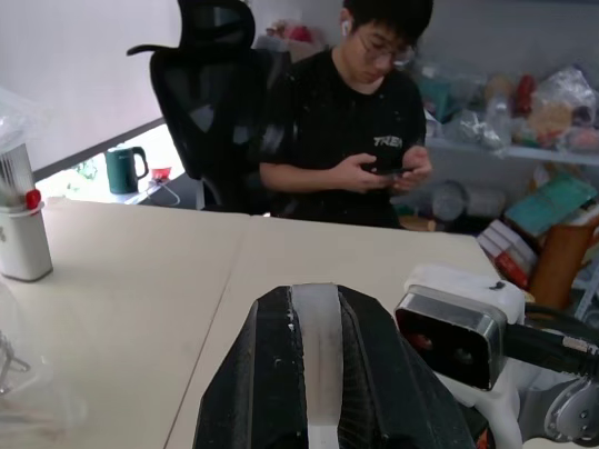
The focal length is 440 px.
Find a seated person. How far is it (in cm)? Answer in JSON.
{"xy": [378, 112], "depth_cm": 99.7}
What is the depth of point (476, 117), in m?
1.474
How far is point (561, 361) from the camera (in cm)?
15.8
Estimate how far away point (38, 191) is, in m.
0.516
